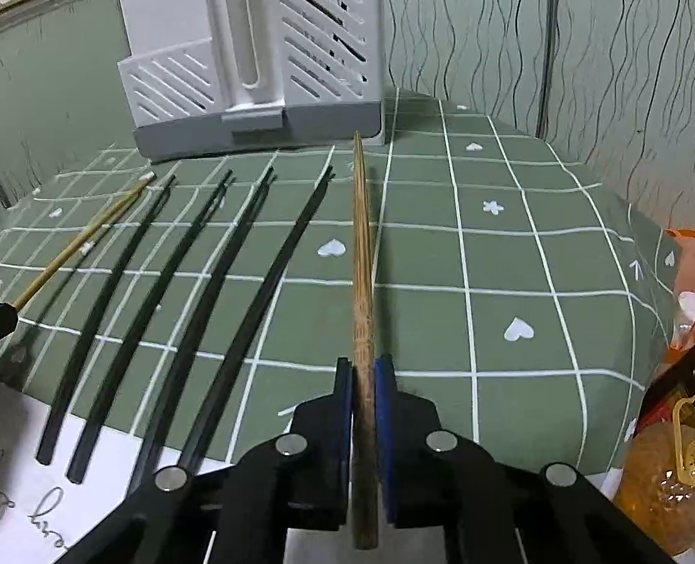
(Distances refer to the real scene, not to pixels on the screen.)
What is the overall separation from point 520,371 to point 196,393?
14.3 centimetres

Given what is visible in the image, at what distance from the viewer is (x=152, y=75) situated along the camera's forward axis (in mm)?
275

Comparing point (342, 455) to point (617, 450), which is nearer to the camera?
point (342, 455)

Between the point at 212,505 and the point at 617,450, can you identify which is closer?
the point at 212,505

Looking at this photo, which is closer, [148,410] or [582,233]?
[148,410]

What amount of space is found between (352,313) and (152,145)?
0.274 m

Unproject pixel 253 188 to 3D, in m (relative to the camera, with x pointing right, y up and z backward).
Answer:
(-0.070, 0.069, -0.273)

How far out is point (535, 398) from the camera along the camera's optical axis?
14.2 centimetres

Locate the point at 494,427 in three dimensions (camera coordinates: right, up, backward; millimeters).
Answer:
(57, -57, -136)

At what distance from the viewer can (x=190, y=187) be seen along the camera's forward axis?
0.939 ft

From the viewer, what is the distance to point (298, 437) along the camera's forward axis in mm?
83

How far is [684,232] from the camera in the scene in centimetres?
45.4

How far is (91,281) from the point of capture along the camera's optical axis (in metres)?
0.219

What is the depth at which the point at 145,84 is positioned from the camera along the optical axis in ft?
0.920

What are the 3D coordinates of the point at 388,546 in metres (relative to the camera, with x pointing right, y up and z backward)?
(0.013, -0.090, -0.109)

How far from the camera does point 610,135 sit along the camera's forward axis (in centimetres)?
47.9

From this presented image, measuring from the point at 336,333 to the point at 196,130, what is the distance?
0.801 feet

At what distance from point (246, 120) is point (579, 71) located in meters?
0.489

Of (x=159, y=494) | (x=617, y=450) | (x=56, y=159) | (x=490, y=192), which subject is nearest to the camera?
(x=159, y=494)

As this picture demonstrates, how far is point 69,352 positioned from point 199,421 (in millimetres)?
104

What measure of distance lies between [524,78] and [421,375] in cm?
55.1

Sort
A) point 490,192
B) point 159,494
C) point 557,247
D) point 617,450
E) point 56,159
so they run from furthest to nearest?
point 56,159 > point 490,192 > point 557,247 > point 617,450 > point 159,494

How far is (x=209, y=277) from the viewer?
0.209 m
